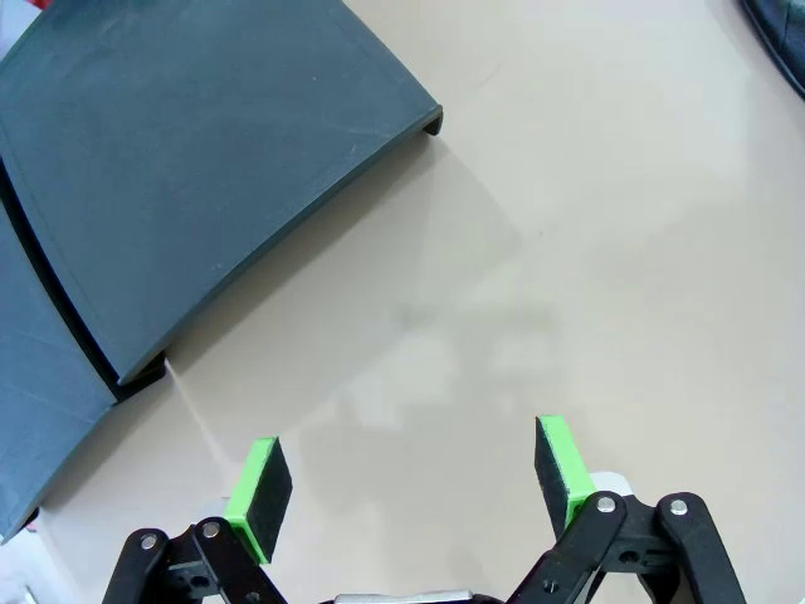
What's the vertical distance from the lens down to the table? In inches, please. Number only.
9.6

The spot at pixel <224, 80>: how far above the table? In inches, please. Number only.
3.1

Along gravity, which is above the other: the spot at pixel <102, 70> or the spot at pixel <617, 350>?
spot at pixel <102, 70>

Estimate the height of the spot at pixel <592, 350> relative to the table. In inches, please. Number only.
0.0

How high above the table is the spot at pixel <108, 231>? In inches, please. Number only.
3.0

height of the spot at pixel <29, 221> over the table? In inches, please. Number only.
3.5

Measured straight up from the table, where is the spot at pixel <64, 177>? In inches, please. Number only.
3.4

